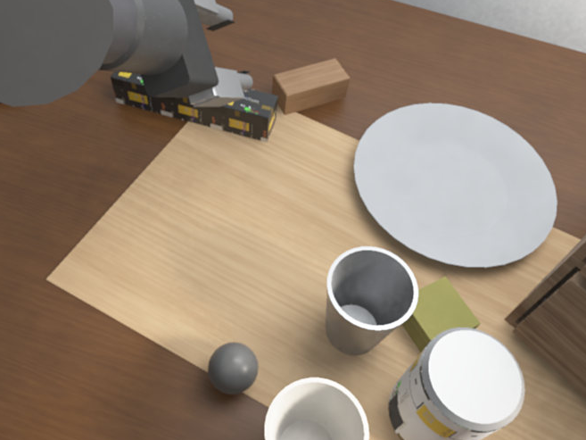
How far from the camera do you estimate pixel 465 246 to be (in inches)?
22.10

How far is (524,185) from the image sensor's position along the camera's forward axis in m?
0.614

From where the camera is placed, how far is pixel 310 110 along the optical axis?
666mm

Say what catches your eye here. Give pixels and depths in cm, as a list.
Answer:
- cup [367,298]: 50.8 cm
- can [457,390]: 37.7 cm
- block [438,313]: 49.4 cm

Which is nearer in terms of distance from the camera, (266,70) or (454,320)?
(454,320)

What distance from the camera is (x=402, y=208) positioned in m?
0.588

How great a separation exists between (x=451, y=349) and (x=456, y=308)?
0.112m

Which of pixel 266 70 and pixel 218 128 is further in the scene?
pixel 266 70

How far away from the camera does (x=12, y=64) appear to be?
0.223 metres

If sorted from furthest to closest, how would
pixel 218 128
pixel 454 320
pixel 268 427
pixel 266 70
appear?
pixel 266 70 → pixel 218 128 → pixel 454 320 → pixel 268 427

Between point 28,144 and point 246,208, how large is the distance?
0.256 meters

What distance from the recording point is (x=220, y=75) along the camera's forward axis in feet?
1.395

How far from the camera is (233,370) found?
0.440 meters

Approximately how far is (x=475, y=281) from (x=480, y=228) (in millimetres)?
64

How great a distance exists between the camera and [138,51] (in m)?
0.307

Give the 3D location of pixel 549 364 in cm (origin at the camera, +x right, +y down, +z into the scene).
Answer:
(23.5, 13.2, 49.8)

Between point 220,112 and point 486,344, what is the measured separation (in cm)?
37.2

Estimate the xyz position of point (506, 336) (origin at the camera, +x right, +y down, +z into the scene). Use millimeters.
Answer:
(204, 112, 522)
